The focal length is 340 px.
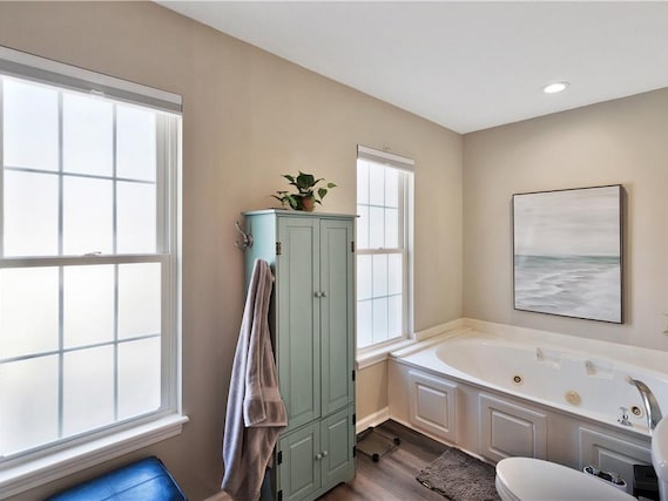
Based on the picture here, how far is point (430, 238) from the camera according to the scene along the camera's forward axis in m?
3.06

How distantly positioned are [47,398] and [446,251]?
2.99m

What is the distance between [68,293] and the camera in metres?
1.42

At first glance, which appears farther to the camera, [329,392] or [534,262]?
[534,262]

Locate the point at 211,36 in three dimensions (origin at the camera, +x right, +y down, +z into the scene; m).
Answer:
(-0.61, -1.08, 1.72)

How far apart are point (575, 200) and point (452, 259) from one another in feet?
3.74

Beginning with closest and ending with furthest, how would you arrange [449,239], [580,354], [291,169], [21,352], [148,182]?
1. [21,352]
2. [148,182]
3. [291,169]
4. [580,354]
5. [449,239]

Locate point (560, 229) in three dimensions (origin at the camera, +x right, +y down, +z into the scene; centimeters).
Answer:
(190, -18, 274)

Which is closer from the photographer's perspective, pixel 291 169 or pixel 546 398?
pixel 291 169

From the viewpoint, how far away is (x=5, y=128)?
1.28 metres

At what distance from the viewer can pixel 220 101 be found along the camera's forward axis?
5.75ft

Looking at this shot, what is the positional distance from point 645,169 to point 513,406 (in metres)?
1.98

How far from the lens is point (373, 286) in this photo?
2.71m

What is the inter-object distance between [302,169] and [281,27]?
75 centimetres

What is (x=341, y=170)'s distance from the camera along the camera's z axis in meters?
2.34

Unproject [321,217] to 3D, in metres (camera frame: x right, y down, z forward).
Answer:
(-0.07, -0.18, 1.82)

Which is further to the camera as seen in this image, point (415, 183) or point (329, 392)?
point (415, 183)

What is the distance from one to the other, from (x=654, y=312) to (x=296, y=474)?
8.81 feet

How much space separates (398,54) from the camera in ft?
6.33

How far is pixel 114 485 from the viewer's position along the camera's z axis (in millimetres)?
1327

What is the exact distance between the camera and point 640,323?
95.0 inches

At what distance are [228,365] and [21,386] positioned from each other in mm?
789

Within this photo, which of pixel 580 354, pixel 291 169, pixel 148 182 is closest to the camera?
pixel 148 182
